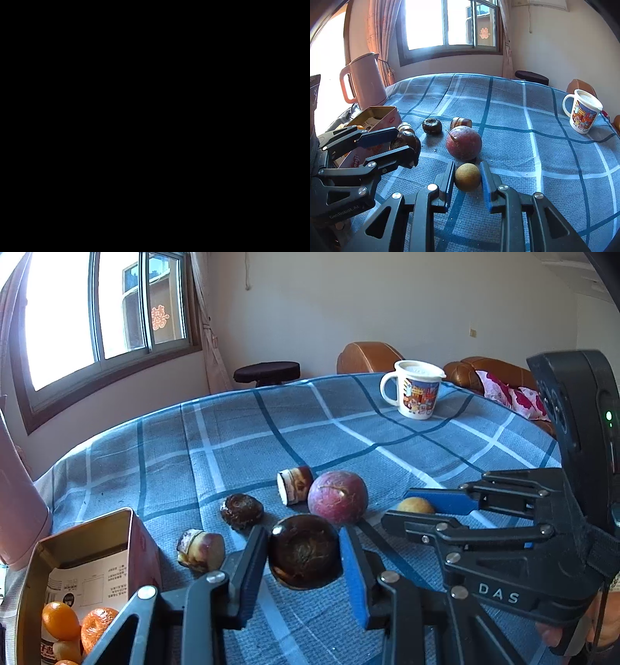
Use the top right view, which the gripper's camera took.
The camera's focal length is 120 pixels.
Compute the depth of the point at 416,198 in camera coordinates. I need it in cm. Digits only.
6.4
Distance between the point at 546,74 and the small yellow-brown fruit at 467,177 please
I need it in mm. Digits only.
2433
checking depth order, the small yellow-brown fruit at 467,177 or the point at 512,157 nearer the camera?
small yellow-brown fruit at 467,177
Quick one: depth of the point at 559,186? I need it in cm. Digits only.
12.4
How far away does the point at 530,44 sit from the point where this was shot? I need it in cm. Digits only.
153.2
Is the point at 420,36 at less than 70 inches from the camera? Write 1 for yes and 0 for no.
1
